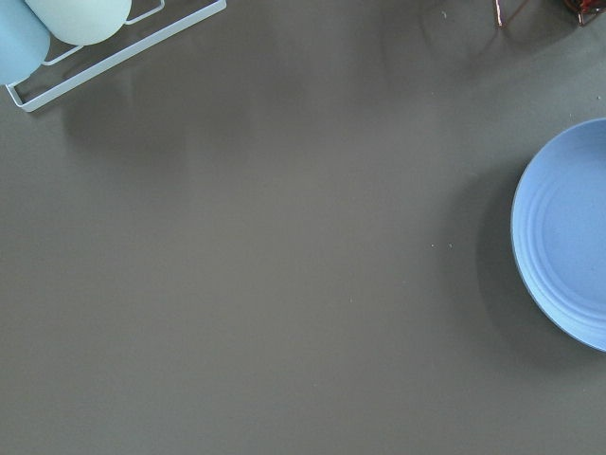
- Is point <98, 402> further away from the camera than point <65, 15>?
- yes
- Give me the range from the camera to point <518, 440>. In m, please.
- about 0.411 m
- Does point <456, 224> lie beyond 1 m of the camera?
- no
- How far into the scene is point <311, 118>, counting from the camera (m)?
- about 0.440 m
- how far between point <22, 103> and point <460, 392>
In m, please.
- about 0.506 m
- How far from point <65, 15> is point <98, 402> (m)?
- about 0.326 m
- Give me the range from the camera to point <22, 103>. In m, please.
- about 0.429 m
